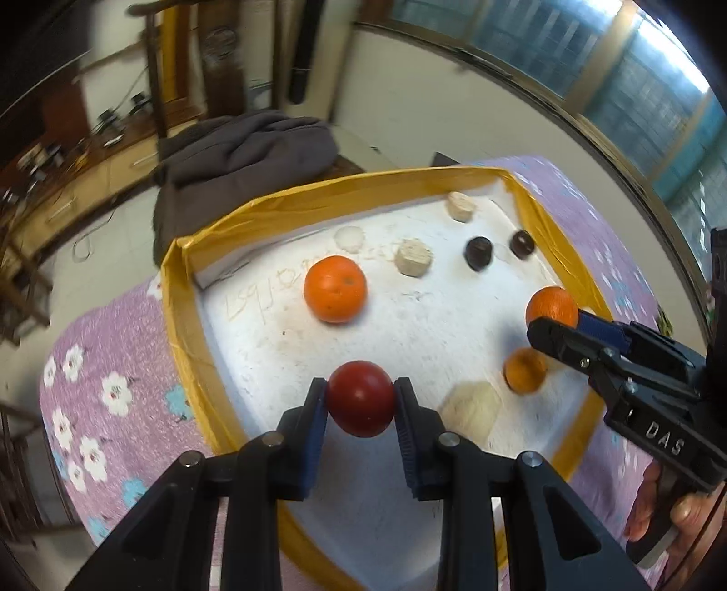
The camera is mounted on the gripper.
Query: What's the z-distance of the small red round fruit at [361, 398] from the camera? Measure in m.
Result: 0.101 m.
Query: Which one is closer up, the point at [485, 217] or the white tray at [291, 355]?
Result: The white tray at [291, 355].
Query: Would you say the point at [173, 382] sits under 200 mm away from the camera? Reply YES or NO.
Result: YES.
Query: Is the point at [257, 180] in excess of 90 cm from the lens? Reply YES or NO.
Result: NO.
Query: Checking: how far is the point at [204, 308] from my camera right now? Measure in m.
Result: 0.137 m.
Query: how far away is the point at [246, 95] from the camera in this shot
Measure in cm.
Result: 54.0 cm.
